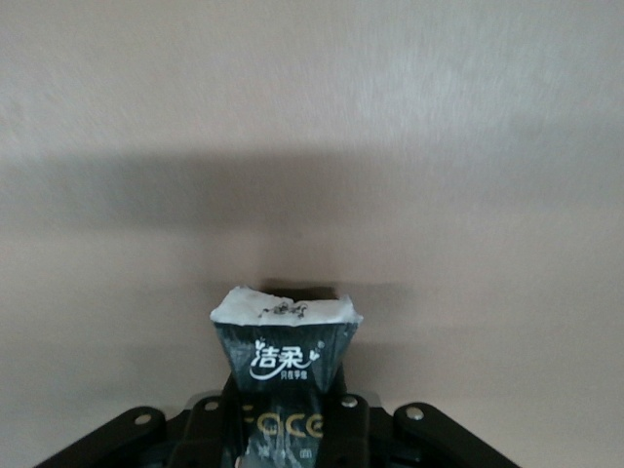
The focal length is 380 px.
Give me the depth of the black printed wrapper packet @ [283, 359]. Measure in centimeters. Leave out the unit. 11.4
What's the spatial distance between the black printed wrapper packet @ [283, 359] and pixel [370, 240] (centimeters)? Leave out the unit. 5.9
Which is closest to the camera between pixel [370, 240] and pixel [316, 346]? pixel [316, 346]
